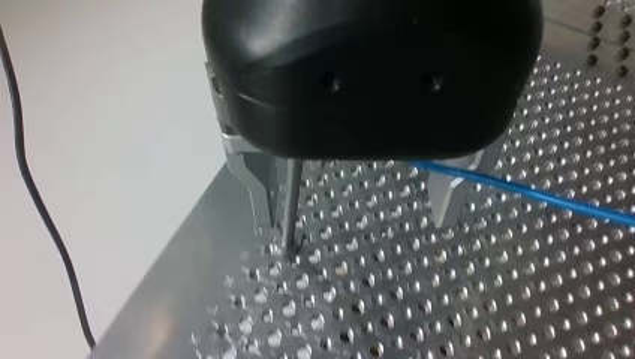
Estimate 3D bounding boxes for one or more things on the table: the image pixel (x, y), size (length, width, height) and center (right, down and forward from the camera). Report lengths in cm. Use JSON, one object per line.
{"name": "metal rod", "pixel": [292, 246], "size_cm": [1.3, 0.8, 9.7], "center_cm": [-1.4, 2.1, 27.3]}

